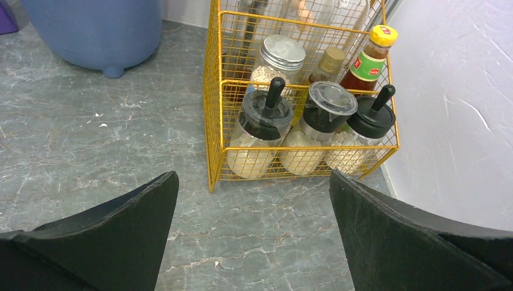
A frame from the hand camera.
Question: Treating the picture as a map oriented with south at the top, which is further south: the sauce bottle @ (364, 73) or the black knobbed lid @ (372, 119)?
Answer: The sauce bottle

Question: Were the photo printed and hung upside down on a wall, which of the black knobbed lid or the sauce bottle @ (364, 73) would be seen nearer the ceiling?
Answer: The black knobbed lid

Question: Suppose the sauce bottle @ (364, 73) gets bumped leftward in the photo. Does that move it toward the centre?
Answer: Yes

